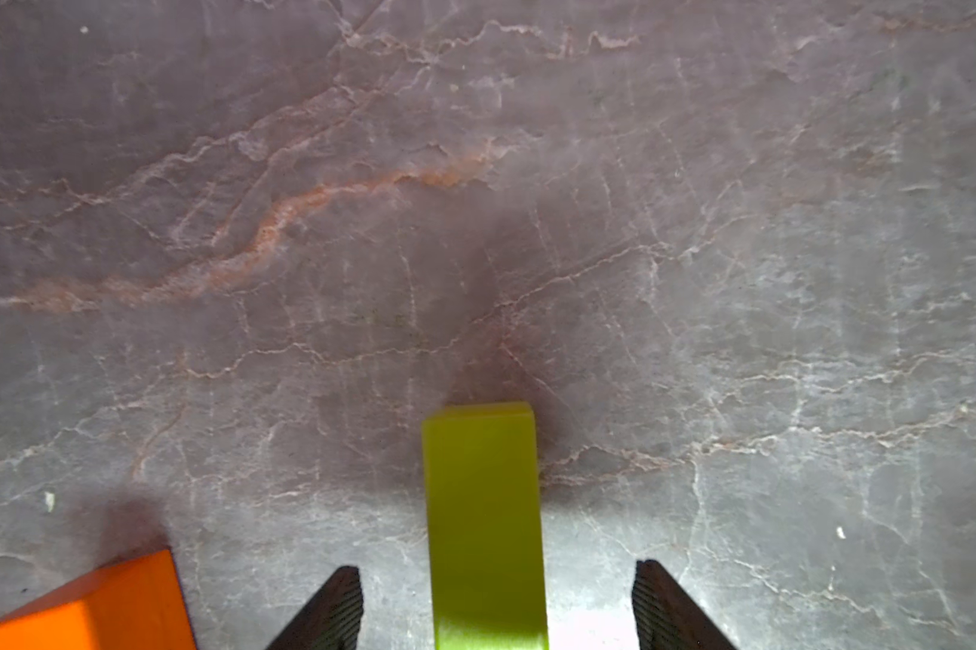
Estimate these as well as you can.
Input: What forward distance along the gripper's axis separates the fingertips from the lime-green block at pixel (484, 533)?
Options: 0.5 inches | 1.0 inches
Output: 0.5 inches
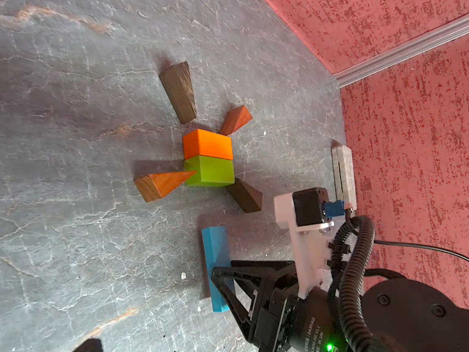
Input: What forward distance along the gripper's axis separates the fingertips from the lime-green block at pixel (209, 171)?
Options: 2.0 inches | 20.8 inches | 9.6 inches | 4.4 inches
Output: 9.6 inches
